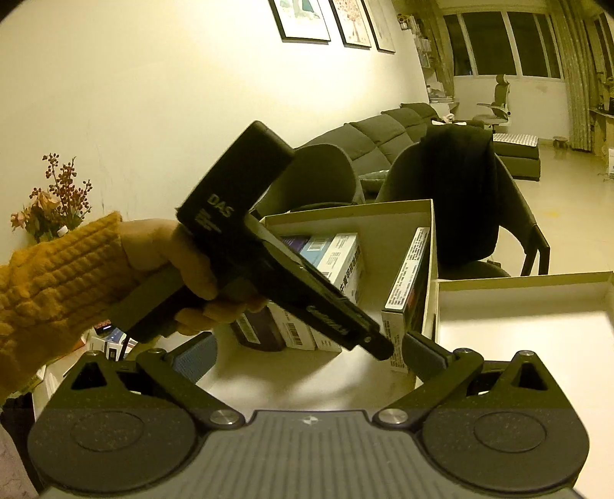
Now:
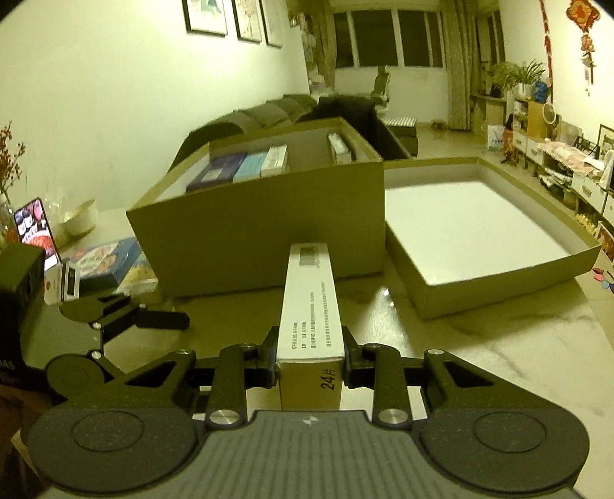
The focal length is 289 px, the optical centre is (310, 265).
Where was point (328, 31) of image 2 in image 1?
[441, 35]
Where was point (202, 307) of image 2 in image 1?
hidden
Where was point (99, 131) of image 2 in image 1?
[185, 154]
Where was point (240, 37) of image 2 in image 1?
[346, 43]
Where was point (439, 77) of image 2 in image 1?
[558, 89]
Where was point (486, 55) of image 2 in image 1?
[601, 64]
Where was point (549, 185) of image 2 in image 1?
out of view
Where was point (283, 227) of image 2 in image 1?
hidden
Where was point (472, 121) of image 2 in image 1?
[593, 141]
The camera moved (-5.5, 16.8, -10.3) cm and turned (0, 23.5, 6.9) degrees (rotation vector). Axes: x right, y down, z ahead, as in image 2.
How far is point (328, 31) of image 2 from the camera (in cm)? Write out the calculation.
Same point in image 1: (441, 35)
Lens distortion: too large to triangulate
Depth: about 338.0 cm
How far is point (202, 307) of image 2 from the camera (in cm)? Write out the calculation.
Same point in image 1: hidden, so can't triangulate
Depth: about 28.6 cm
